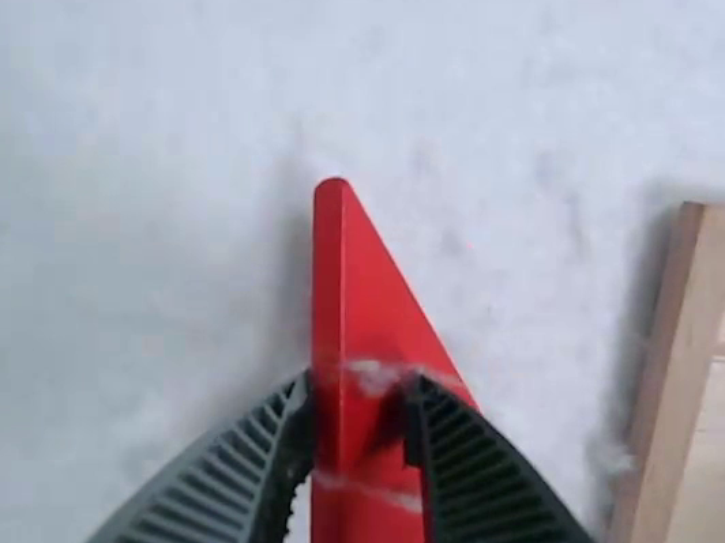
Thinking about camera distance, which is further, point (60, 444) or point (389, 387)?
point (60, 444)

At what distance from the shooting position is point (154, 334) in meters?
0.142

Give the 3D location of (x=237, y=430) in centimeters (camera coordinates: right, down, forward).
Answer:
(-2.1, 2.7, 10.4)

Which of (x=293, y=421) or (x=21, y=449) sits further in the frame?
(x=21, y=449)

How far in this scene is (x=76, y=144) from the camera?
0.424 feet

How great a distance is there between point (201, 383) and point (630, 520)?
10.6cm

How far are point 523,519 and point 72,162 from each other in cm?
11.1

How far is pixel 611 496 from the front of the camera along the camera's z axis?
6.04 inches

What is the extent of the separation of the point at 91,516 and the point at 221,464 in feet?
0.272

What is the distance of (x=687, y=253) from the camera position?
12.8cm

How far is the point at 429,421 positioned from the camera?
109mm

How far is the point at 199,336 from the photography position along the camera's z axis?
5.58 inches

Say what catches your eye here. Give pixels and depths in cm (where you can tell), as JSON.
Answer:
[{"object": "red triangle", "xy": [357, 300]}, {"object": "wooden tray", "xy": [671, 366], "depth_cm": 13.2}, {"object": "white table", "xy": [101, 163]}]

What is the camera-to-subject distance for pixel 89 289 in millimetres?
138

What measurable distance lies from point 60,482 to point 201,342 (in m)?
0.054

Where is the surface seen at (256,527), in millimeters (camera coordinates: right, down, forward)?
(-15, 37, 88)

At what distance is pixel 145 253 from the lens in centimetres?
13.6

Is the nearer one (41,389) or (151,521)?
(151,521)
